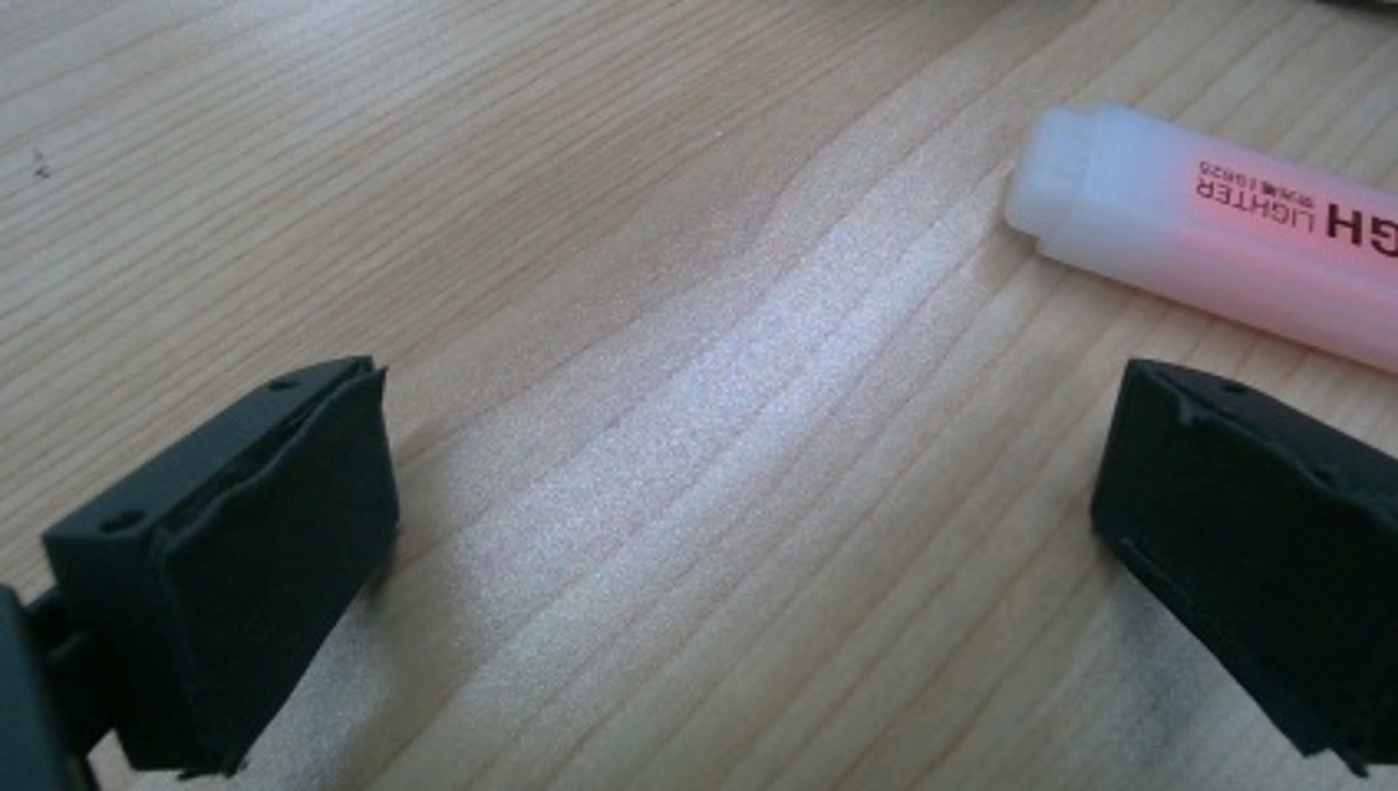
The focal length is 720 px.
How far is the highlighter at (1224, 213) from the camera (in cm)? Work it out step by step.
Real size: about 2.4 cm
Endpoints: (1194, 306), (1245, 149)
Size in the image = sqrt((1245 - 1194)^2 + (306 - 149)^2) = 165 px
Depth = focal length * real size / size in the image = 720 * 2.4 / 165 = 10.5 cm
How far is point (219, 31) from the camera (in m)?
0.129
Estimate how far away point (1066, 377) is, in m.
0.104
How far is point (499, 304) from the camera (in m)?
0.108
